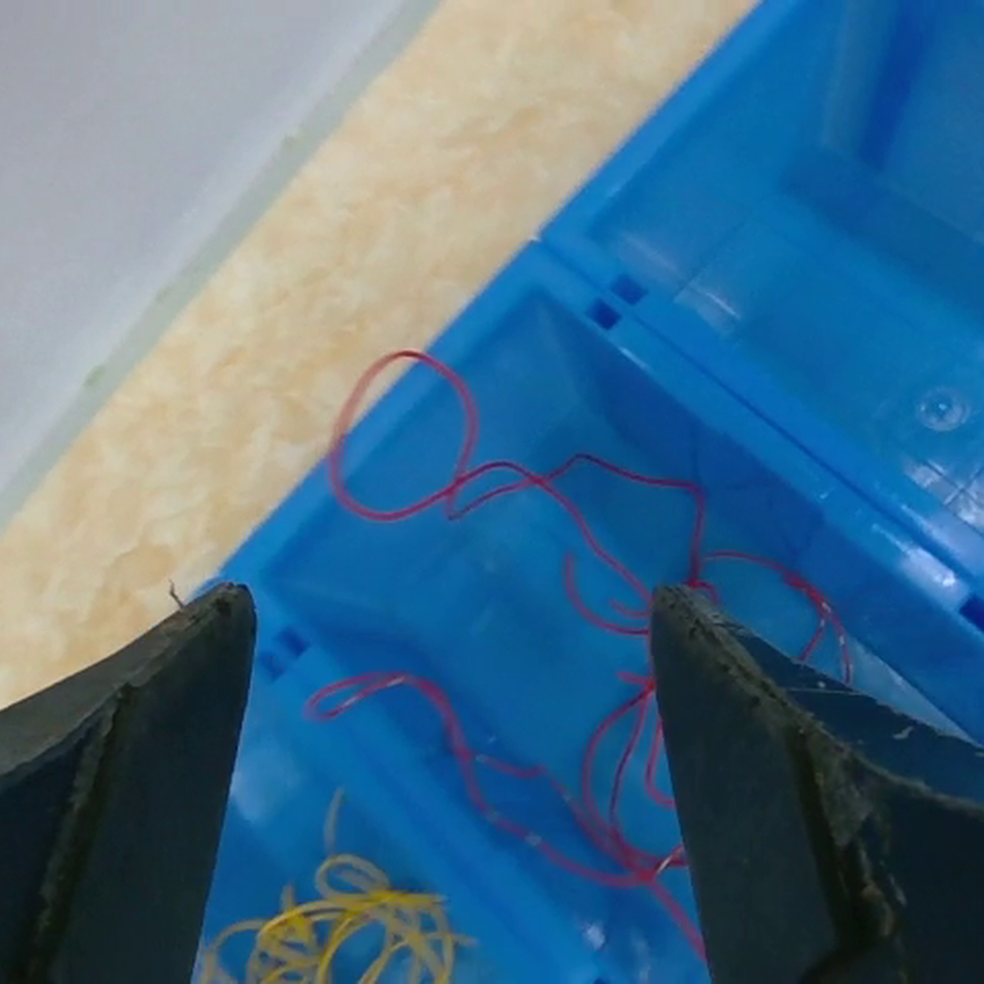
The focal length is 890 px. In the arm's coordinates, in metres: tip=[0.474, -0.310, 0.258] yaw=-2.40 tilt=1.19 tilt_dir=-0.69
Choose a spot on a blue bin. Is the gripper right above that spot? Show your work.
Blue bin: pixel (944, 216)
Where the gripper would land: (623, 698)
Error right in the picture ≈ 0.140 m
Error up in the picture ≈ 0.187 m
Picture right, in the arm's axes = (cos(yaw), sin(yaw)) = (cos(-2.40), sin(-2.40)) = (-0.737, -0.675)
Picture up, in the arm's axes = (-sin(yaw), cos(yaw)) = (0.675, -0.737)
Move = error right * picture right + error up * picture up = 0.140 * (-0.737, -0.675) + 0.187 * (0.675, -0.737) = (0.023, -0.232) m
Goal = tip + move = (0.474, -0.310) + (0.023, -0.232) = (0.497, -0.542) m
Length of the move = sqrt(0.023^2 + (-0.232)^2) = 0.233 m
Lined up (within 0.02 m)? 0.233 >= 0.02, so no
